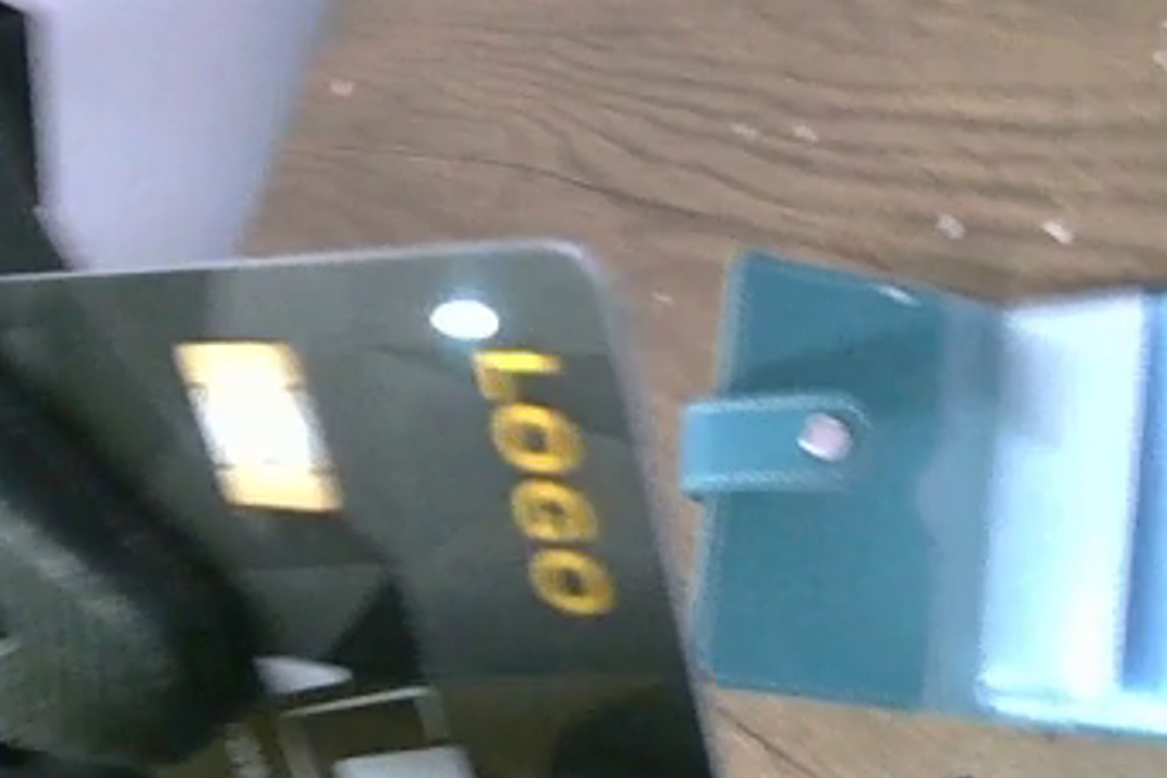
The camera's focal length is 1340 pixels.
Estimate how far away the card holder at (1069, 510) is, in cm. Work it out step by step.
Physical size ≈ 9.9 cm
Edge pixels: (1020, 721), (1025, 305)
Size in the image = √((1025 - 1020)² + (721 - 305)²) = 416 px
Depth = focal length × physical size / size in the image = 1340 × 9.9 / 416 = 31.9 cm
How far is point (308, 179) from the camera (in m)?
0.705
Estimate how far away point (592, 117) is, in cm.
51.6
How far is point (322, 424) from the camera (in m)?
0.082
